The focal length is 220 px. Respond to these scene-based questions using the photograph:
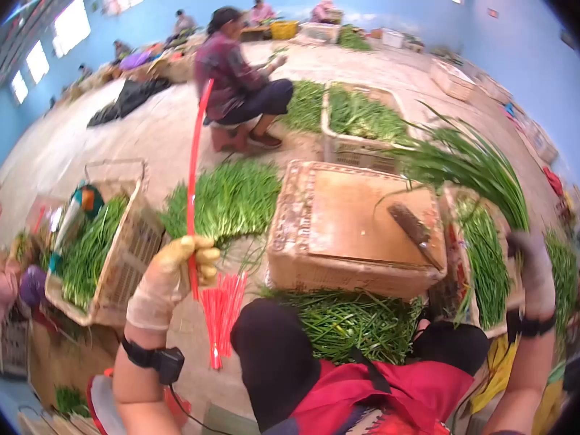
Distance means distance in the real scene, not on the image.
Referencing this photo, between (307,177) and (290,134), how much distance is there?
31.99 inches

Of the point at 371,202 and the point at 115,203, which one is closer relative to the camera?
the point at 371,202

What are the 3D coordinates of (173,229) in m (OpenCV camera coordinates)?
(-0.612, 0.060, 1.062)

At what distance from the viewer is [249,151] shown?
1.371 meters

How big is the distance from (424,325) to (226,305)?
0.857 meters

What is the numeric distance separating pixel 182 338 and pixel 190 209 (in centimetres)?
81.5

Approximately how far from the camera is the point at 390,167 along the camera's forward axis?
1107mm

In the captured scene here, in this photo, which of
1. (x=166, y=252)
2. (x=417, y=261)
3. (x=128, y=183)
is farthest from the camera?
(x=128, y=183)

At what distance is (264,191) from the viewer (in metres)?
1.154

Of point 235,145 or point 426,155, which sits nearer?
point 426,155

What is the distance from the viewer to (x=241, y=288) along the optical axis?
919 millimetres

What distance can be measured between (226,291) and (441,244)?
0.871 metres

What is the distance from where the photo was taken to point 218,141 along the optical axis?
1296mm

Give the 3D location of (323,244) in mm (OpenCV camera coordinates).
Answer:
(96, 77, 625)

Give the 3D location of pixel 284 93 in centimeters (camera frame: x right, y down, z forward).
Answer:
(-2.5, -70.3, 112.2)

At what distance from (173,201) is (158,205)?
0.566 ft

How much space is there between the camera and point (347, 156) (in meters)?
1.015

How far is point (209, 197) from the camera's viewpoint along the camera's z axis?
1.123 metres

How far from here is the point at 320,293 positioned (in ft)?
2.616

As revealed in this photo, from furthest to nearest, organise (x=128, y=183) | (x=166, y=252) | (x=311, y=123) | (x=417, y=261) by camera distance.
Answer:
(x=311, y=123) > (x=128, y=183) > (x=417, y=261) > (x=166, y=252)

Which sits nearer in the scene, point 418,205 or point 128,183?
point 418,205

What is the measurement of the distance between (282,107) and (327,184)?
0.719 meters

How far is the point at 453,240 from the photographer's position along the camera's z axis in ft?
2.359
